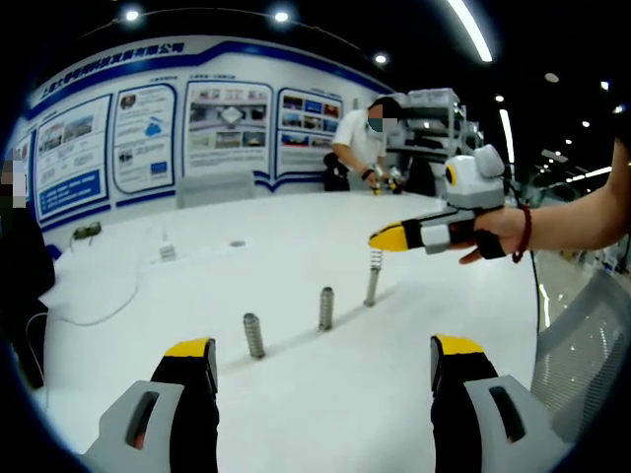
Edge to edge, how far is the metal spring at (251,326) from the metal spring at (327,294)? 7.3 cm.
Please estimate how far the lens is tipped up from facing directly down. 70°.
